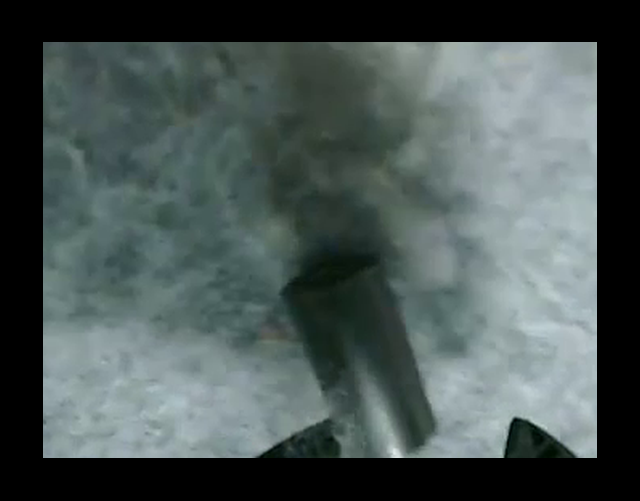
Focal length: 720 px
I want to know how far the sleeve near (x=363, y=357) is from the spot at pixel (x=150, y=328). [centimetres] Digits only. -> 3.9
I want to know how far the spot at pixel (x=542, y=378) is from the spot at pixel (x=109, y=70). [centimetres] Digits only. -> 9.6
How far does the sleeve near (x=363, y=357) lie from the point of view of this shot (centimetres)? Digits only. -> 12.1
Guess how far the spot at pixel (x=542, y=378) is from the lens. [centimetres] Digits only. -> 13.9
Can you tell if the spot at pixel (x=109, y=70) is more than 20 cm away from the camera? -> no
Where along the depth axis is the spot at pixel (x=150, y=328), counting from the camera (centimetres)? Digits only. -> 13.1
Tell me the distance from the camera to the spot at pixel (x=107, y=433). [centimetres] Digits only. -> 13.4
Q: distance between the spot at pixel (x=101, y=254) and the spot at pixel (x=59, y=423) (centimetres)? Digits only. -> 3.2
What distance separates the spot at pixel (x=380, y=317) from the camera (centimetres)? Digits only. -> 12.1
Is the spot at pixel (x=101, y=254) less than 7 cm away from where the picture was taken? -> no
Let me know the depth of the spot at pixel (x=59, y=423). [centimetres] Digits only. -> 13.3
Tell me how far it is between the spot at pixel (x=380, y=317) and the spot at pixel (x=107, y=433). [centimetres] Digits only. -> 5.5
